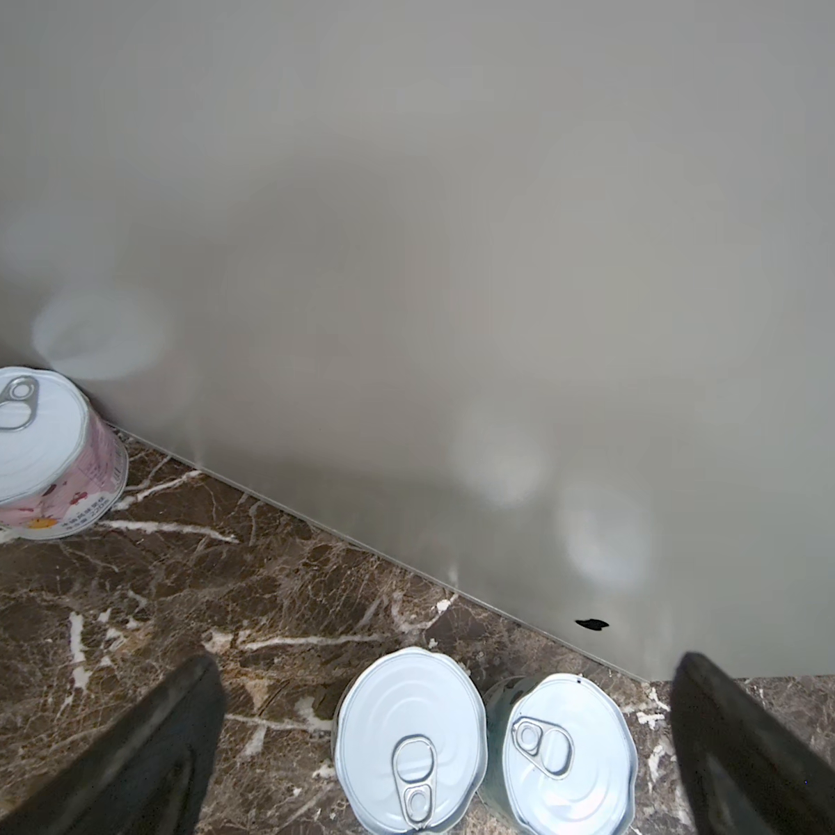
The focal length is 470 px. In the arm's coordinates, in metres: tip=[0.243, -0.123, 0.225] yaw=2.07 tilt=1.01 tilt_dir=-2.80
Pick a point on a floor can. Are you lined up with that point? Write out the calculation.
Floor can: pixel (558, 784)
Where the gripper would land if it went straight down: (361, 703)
Gap right in the picture ≈ 0.099 m
Gap up in the picture ≈ -0.034 m
Picture right, in the arm's axes = (cos(yaw), sin(yaw)) = (cos(2.07), sin(2.07)) = (-0.479, 0.878)
Picture up, in the arm's axes = (-sin(yaw), cos(yaw)) = (-0.878, -0.479)
Move = gap right * picture right + gap up * picture up = 0.099 * (-0.479, 0.878) + (-0.034) * (-0.878, -0.479) = (-0.018, 0.103) m
Goal = tip + move = (0.243, -0.123) + (-0.018, 0.103) = (0.225, -0.020) m
Length of the move = sqrt((-0.018)^2 + 0.103^2) = 0.105 m
Lined up (within 0.02 m)? 0.105 >= 0.02, so no
